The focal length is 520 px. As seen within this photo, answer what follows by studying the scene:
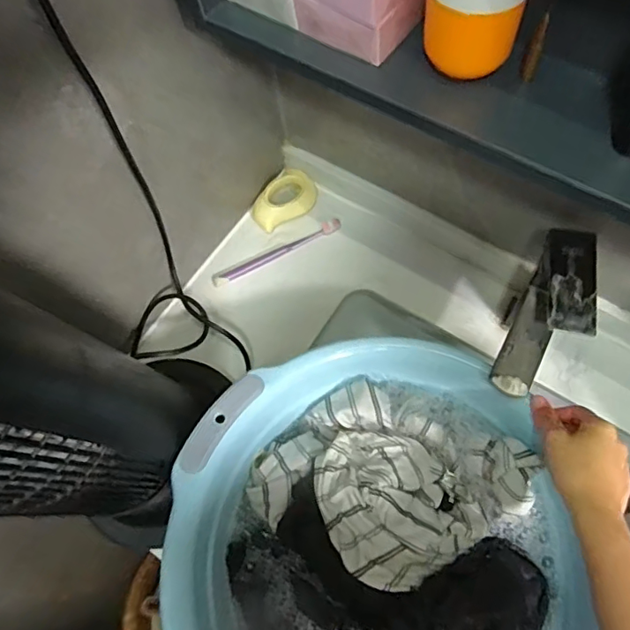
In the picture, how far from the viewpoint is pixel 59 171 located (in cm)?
45.7

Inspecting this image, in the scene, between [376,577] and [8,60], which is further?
[376,577]

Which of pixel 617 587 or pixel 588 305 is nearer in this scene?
pixel 617 587

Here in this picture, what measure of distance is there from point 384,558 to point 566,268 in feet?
1.039

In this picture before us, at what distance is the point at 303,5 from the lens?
1.259 feet

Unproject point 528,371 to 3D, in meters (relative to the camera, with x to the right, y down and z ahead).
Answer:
(0.212, 0.056, 0.512)

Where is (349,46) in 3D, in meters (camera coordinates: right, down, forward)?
(0.027, -0.206, 0.387)

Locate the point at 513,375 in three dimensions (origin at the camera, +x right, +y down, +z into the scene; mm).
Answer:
(197, 59, 510)

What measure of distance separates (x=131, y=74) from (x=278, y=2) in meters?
0.149

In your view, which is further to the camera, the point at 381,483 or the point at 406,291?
the point at 406,291

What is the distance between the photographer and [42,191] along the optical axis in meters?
0.452

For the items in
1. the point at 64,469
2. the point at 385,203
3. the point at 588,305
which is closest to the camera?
the point at 64,469

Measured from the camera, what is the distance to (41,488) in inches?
13.41

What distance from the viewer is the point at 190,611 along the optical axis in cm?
43.8

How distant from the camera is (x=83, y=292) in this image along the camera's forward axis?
56.4 centimetres

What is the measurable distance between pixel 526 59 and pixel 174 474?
1.471 feet

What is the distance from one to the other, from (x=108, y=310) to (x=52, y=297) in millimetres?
92

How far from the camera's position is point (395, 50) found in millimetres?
405

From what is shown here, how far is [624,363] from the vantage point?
2.030 ft

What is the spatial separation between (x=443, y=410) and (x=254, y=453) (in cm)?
20.4

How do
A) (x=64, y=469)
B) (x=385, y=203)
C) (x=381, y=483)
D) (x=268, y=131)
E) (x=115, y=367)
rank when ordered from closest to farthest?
(x=64, y=469) < (x=381, y=483) < (x=115, y=367) < (x=268, y=131) < (x=385, y=203)

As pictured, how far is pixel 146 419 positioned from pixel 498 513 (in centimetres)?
40.2

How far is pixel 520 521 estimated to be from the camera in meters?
0.516
